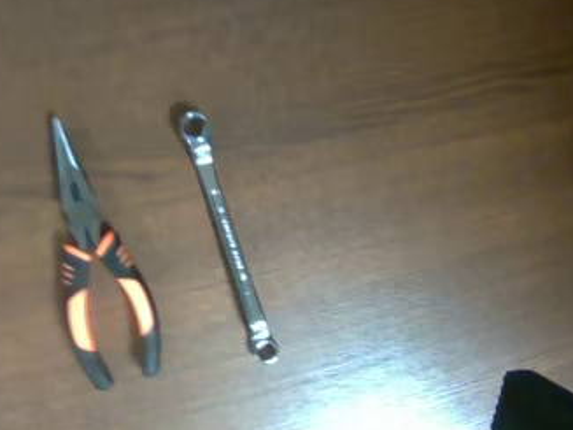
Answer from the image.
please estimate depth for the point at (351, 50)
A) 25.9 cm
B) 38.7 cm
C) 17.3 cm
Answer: B) 38.7 cm
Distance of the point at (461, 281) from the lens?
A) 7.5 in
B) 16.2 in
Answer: B) 16.2 in
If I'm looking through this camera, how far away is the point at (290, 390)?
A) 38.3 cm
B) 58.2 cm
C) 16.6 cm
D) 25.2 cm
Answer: A) 38.3 cm
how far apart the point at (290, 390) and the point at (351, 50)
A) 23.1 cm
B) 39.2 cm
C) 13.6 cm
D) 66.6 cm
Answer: A) 23.1 cm
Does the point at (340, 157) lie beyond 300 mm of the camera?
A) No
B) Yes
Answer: B) Yes
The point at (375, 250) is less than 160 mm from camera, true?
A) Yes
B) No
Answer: B) No
